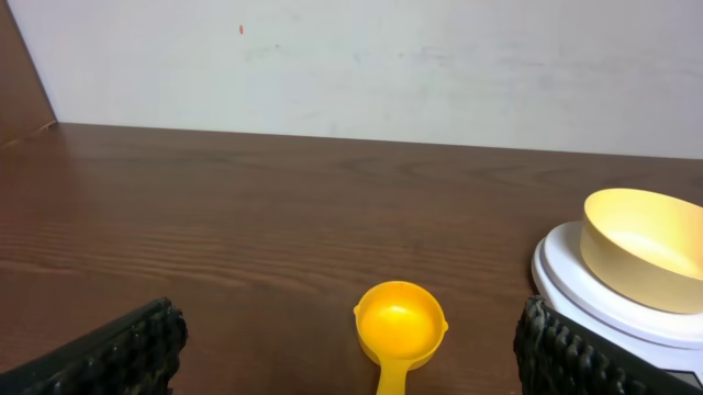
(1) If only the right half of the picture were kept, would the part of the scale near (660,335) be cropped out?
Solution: no
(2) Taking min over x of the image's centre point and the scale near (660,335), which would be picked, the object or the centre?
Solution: the centre
